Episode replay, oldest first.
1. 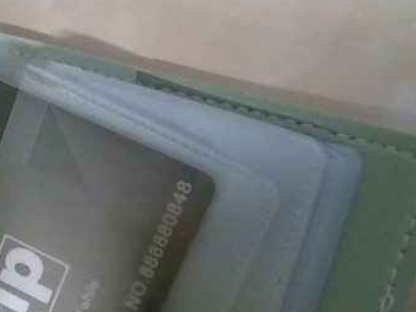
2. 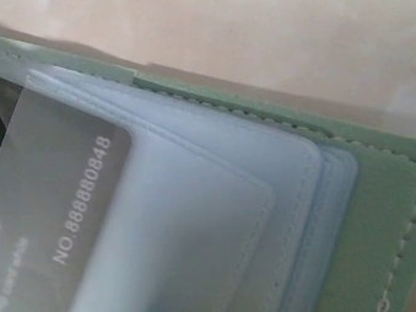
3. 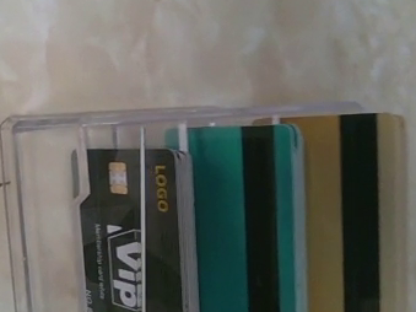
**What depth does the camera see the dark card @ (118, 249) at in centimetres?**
roughly 16.6 cm

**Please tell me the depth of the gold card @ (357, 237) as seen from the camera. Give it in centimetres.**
roughly 17.1 cm

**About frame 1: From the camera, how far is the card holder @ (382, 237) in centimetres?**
roughly 8.7 cm

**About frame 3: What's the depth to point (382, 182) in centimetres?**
roughly 17.0 cm

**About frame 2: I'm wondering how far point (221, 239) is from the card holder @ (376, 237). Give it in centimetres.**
roughly 2.6 cm

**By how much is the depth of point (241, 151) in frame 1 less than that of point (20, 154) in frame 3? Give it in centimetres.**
8.9 cm

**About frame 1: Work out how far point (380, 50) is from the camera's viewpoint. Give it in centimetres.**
roughly 8.9 cm

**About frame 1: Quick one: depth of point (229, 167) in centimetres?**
roughly 8.8 cm

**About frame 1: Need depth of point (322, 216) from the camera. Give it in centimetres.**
roughly 8.8 cm

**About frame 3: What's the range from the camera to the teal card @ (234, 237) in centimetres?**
roughly 16.5 cm

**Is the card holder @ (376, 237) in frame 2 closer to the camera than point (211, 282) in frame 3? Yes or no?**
yes

